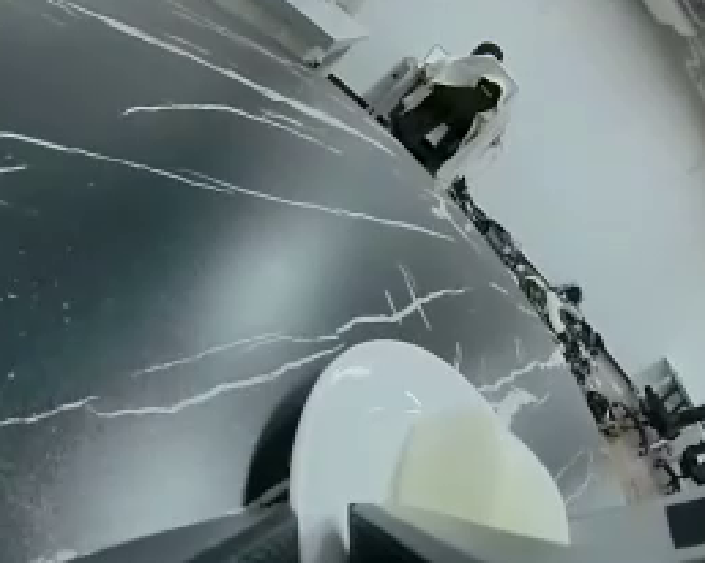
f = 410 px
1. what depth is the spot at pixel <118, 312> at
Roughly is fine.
~11 cm
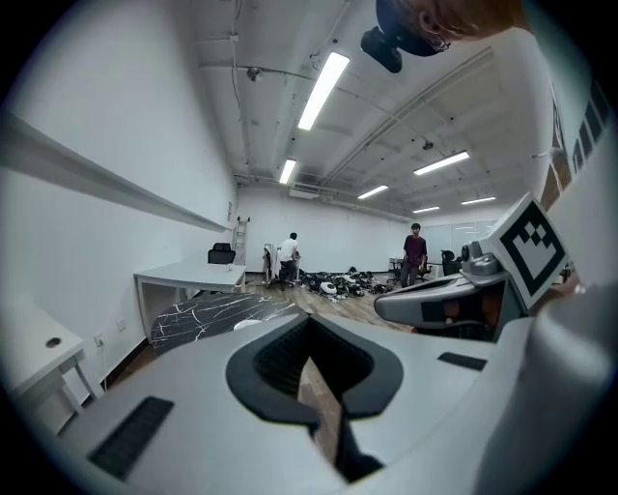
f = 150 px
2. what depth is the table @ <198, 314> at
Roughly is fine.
~61 cm
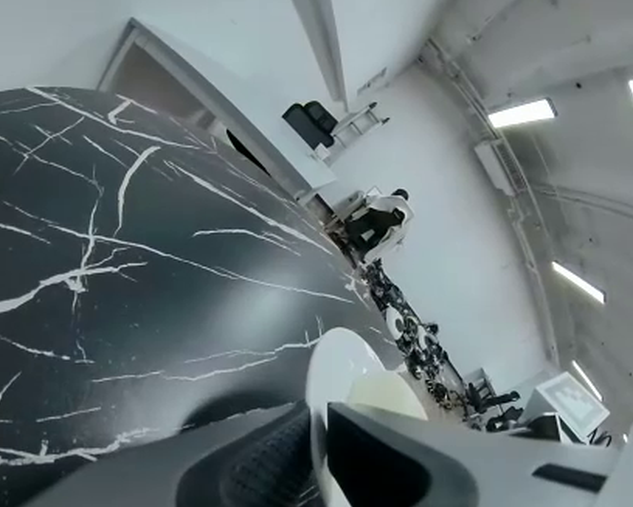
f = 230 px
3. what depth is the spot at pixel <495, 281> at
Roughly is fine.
~408 cm
